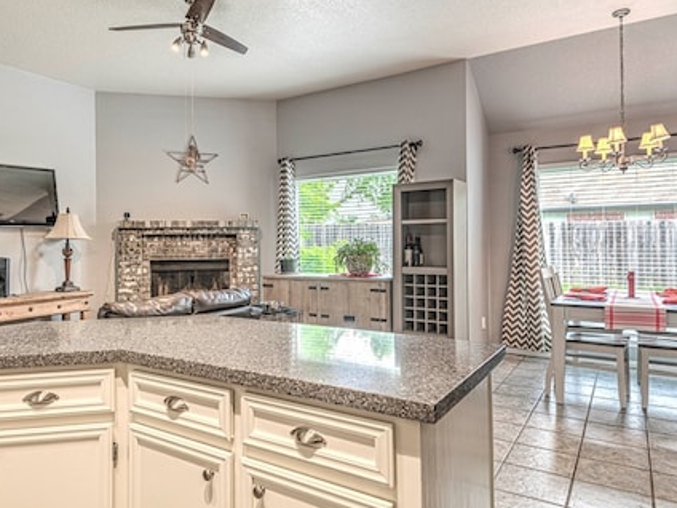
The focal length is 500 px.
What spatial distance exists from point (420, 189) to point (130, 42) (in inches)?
117

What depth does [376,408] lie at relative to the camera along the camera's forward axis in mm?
1057

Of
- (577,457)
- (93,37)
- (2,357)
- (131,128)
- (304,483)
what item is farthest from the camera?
(131,128)

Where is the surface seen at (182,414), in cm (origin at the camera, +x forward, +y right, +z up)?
(136, -44, -45)

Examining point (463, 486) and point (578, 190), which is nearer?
point (463, 486)

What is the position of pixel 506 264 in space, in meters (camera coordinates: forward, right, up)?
(5.95, 1.94, -0.13)

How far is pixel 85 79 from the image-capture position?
16.9 feet

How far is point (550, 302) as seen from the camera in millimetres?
3977

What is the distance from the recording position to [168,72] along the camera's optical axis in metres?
5.09

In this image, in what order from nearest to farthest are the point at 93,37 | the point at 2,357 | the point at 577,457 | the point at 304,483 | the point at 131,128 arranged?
the point at 304,483, the point at 2,357, the point at 577,457, the point at 93,37, the point at 131,128

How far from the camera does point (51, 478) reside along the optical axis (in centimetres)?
139

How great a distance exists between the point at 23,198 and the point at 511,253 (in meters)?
5.26

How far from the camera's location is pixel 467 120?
5.13m

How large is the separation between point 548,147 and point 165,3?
4193 millimetres

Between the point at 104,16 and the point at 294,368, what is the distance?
379 centimetres

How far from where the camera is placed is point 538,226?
224 inches

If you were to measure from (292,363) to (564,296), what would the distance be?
138 inches

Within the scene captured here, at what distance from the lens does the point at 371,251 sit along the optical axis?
5.32 metres

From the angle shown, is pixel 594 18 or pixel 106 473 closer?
pixel 106 473

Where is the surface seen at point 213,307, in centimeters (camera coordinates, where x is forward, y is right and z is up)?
(343, -89, -38)

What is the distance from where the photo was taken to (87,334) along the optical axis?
1720mm

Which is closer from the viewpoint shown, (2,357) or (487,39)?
(2,357)

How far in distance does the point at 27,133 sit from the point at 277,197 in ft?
9.14
